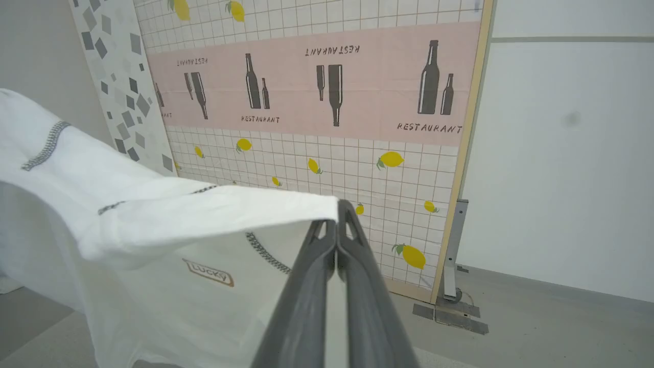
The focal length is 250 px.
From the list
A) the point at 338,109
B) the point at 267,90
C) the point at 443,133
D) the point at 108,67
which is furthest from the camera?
the point at 108,67

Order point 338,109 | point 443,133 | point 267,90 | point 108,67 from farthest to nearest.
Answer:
point 108,67, point 267,90, point 338,109, point 443,133

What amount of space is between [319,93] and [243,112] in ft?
1.10

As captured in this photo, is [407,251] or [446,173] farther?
[407,251]

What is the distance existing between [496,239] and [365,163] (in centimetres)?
58.9

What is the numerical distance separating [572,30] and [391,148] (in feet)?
1.88

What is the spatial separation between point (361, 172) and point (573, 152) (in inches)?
25.42

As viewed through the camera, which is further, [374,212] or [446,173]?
[374,212]

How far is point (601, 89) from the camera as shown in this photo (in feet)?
2.17

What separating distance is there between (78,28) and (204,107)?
878 millimetres

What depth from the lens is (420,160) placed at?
0.76 metres

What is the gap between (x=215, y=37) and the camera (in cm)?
88.5

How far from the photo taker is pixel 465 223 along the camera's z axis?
3.174 ft

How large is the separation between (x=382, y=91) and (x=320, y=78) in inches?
7.96

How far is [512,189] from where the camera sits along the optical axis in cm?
85.5

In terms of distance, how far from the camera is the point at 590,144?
0.72 meters

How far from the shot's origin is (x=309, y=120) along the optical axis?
86.5 centimetres

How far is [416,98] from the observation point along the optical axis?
0.70 metres

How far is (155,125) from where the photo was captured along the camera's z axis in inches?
47.77

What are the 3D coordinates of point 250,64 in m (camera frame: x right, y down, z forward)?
(-0.267, -0.415, 0.873)

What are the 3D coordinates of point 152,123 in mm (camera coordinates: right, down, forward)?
(-858, -296, 1214)

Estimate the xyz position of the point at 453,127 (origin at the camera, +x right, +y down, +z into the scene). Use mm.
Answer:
(344, -154, 688)
